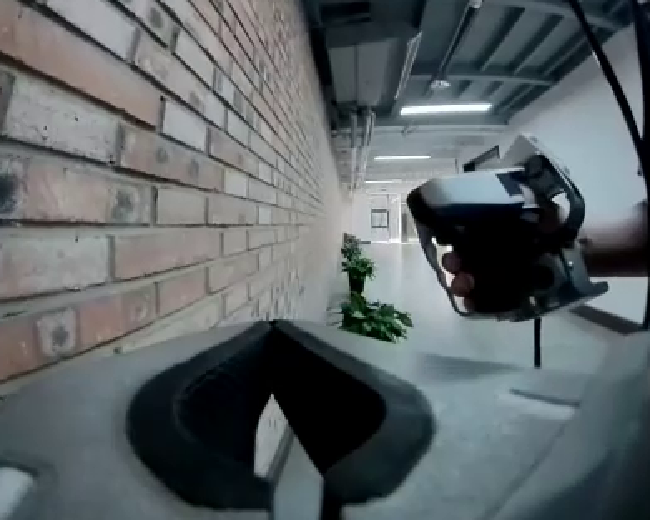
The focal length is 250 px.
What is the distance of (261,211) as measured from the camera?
2.111 ft

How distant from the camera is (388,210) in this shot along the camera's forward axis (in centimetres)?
510.5

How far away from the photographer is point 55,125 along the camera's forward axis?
11.0 centimetres

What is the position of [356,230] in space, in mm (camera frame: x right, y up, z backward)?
(655, 601, -5220)

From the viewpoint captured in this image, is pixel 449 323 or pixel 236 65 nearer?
pixel 236 65

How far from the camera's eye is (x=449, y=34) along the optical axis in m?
1.716

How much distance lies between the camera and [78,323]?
0.166 m

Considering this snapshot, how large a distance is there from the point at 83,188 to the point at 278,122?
73.2 centimetres

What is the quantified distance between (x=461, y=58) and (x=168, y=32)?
3219 millimetres

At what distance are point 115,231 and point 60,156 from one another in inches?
3.71

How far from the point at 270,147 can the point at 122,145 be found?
546 mm

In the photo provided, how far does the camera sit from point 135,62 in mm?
171

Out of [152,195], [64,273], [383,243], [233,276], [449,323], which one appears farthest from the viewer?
[383,243]

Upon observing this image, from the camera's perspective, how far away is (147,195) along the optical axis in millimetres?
238

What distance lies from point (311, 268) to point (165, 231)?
136.2 centimetres

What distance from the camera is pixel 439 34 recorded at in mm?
1736

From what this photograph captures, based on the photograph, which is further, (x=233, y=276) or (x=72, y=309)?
(x=233, y=276)

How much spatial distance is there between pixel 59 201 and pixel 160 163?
5.62 inches

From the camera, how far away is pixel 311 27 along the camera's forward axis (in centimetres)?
149.6

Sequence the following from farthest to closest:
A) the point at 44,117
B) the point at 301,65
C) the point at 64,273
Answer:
1. the point at 301,65
2. the point at 64,273
3. the point at 44,117

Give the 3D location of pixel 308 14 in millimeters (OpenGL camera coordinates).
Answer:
(-34, 1854, -1359)

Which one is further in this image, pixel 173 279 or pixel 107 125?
pixel 173 279

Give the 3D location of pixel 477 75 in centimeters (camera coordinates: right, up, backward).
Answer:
(189.2, 197.4, -228.4)
